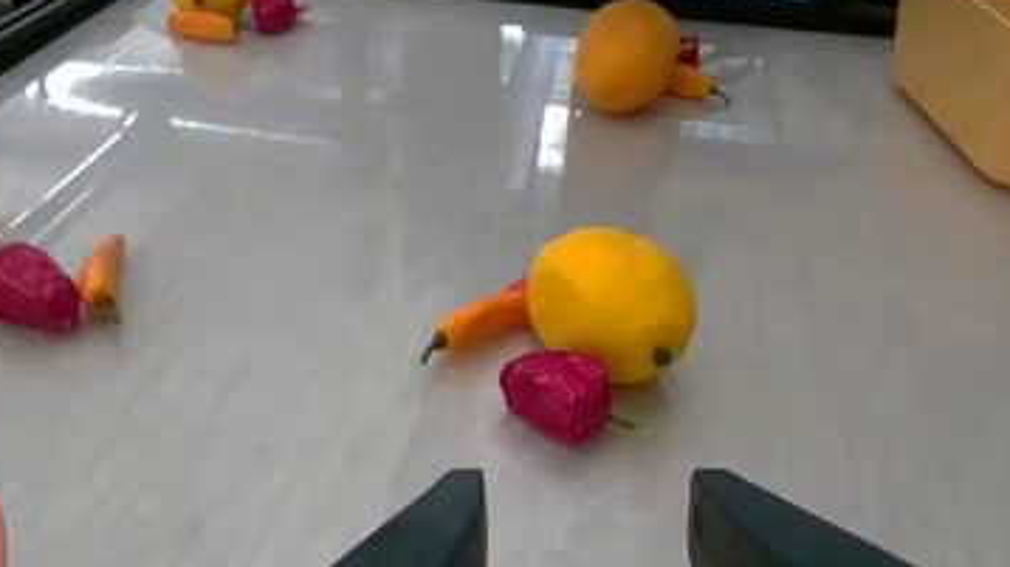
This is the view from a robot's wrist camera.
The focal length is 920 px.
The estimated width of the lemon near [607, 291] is 0.059 m.
